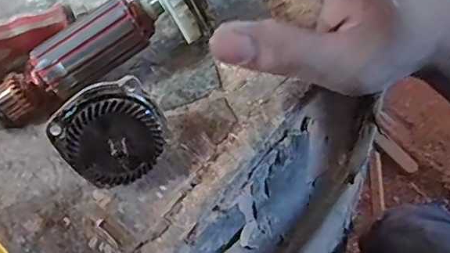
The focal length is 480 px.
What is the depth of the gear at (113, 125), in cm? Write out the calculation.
Opposite edges: (68, 165), (154, 100)
True size ≈ 5.2 cm
Size in the image = √((154 − 68)² + (165 − 100)²) = 108 px
Depth = focal length × true size / size in the image = 480 × 5.2 / 108 = 23.1 cm
